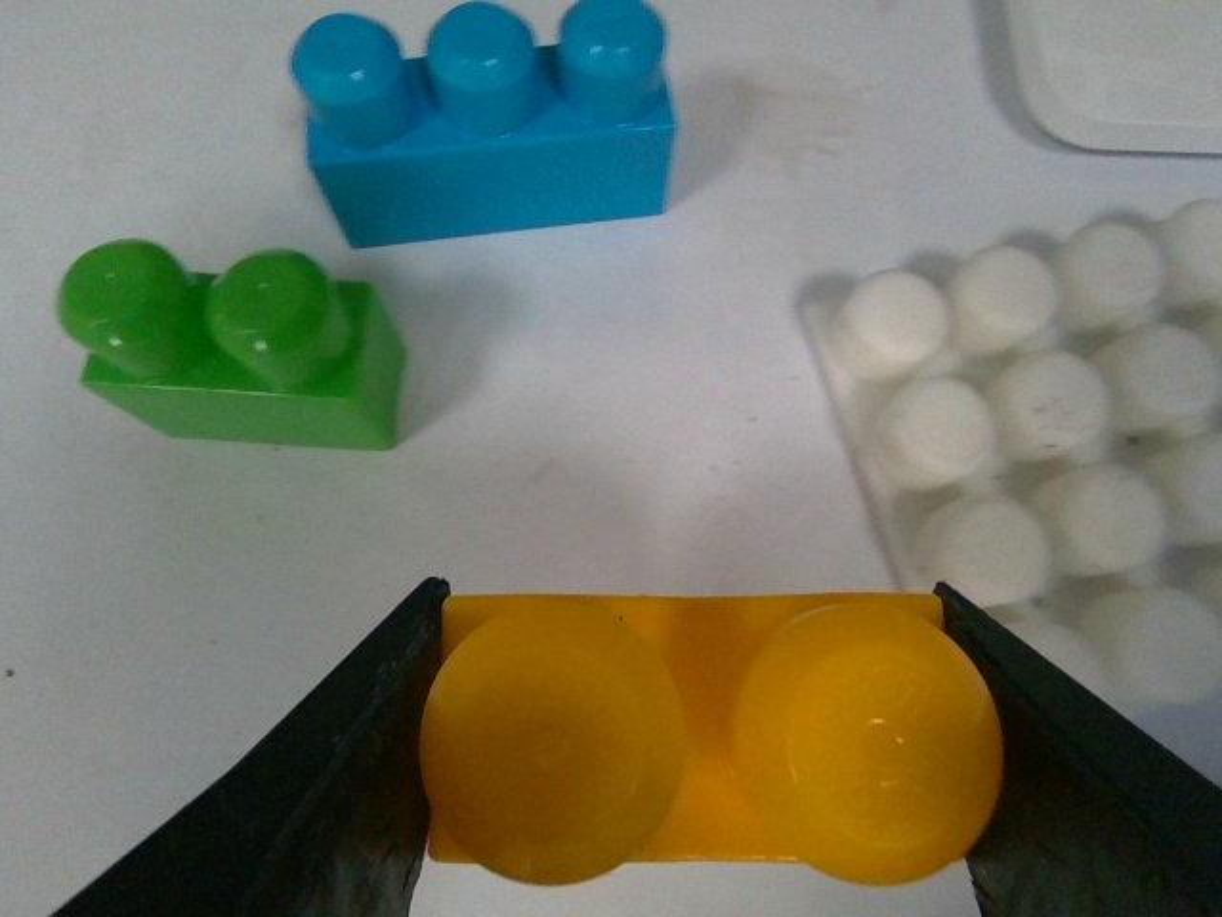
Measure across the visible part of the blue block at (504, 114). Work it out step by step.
Actual size ~ 9.1 cm
Endpoints: (308, 136), (668, 96)
Apparent size = sqrt((668 - 308)**2 + (136 - 96)**2) = 362 px
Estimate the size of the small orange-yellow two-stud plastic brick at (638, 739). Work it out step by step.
Actual size ~ 5.6 cm
Endpoints: (421, 739), (1001, 739)
Apparent size = 1001 - 421 = 580 px
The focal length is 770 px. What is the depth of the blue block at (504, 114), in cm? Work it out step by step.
Depth = focal length * actual size / apparent size = 770 * 9.1 / 362 = 19.4 cm
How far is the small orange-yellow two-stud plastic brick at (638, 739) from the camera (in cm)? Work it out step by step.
Depth = focal length * actual size / apparent size = 770 * 5.6 / 580 = 7.4 cm
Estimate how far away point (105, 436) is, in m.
0.20
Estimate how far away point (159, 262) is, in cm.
15.7
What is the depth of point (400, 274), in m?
0.22
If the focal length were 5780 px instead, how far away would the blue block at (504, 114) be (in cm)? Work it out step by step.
Depth = focal length * actual size / apparent size = 5780 * 9.1 / 362 = 145.3 cm
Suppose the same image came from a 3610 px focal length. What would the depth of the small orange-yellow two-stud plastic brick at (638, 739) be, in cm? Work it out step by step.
Depth = focal length * actual size / apparent size = 3610 * 5.6 / 580 = 34.9 cm
